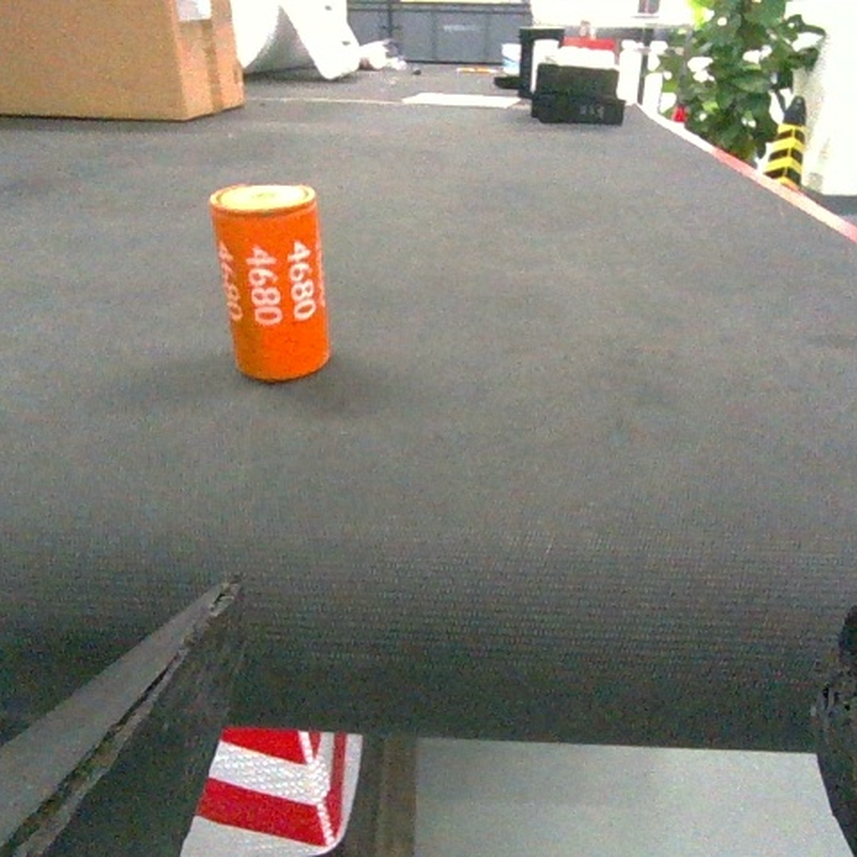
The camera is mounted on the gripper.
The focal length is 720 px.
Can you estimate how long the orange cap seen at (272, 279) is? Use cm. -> 8.7 cm
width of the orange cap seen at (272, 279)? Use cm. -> 4.4 cm
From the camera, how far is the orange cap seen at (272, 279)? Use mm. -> 312 mm
